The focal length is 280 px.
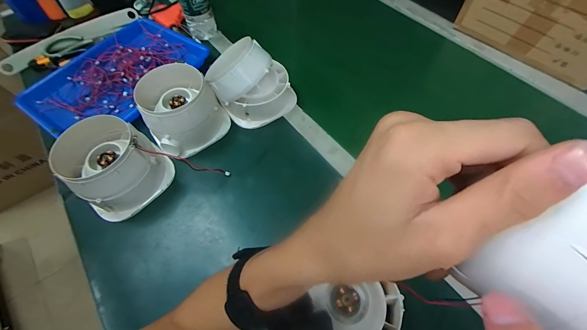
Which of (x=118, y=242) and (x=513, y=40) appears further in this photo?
(x=513, y=40)

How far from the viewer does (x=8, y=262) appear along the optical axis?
1.096 meters

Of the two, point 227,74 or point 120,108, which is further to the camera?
point 120,108

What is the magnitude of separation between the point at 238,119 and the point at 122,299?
33.4cm

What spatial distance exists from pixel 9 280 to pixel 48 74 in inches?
39.90

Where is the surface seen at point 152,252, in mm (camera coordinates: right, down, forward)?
(-212, 132, 413)

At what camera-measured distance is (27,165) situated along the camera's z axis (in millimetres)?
1189

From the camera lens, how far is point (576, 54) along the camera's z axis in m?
0.509

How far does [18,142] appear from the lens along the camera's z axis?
3.663 ft

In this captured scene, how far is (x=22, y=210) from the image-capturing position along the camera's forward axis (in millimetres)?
1316

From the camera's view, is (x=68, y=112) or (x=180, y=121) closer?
(x=180, y=121)

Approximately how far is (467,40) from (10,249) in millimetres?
1728

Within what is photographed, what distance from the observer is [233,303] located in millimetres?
227

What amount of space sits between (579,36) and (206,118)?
0.676 meters

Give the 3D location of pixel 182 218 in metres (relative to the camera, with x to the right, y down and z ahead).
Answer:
(-0.177, 0.086, 0.437)

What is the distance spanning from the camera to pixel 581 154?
3.72 inches

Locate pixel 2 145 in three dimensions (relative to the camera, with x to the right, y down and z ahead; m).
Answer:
(-1.132, -0.077, 1.069)

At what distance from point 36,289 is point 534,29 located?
5.861 feet

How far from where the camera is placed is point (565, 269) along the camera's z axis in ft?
0.344

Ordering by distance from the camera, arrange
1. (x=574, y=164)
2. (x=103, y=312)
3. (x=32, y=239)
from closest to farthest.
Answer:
(x=574, y=164), (x=103, y=312), (x=32, y=239)

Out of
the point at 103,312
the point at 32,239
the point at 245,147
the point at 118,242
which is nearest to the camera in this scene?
the point at 103,312

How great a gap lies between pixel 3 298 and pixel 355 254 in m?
1.585

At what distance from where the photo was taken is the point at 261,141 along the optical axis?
0.517 meters
